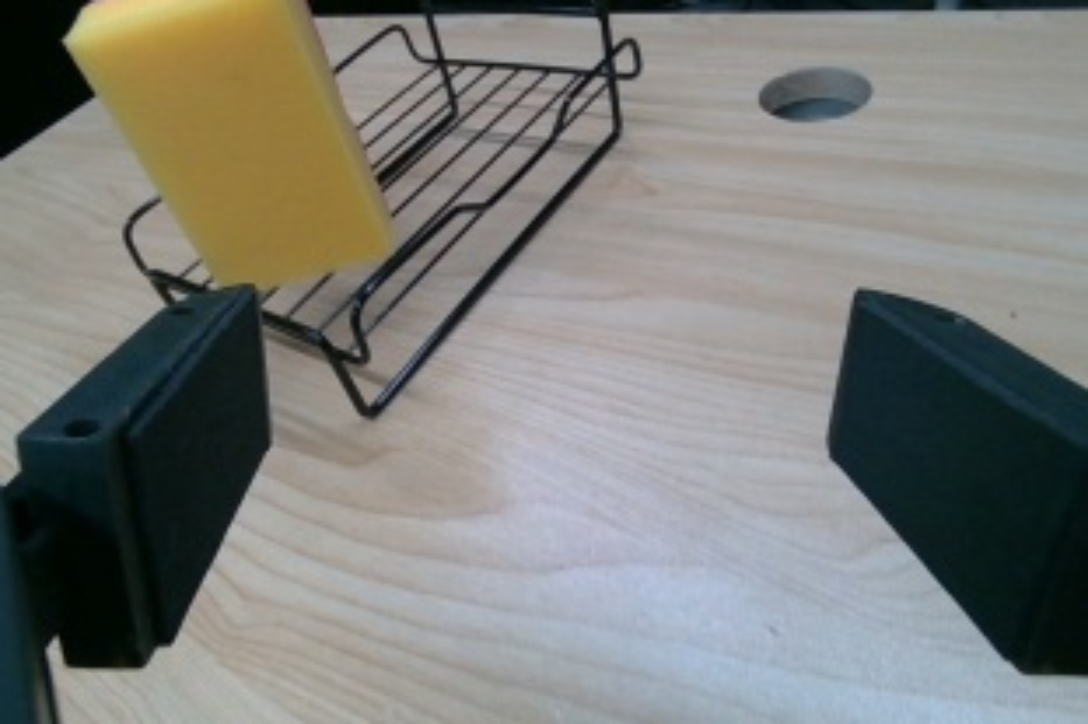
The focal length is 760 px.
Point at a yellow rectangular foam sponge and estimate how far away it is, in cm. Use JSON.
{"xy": [194, 47], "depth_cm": 23.1}
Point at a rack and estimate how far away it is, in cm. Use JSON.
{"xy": [488, 134], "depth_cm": 41.0}
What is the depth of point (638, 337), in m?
0.28
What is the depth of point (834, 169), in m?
0.32
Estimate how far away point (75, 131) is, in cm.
58.0
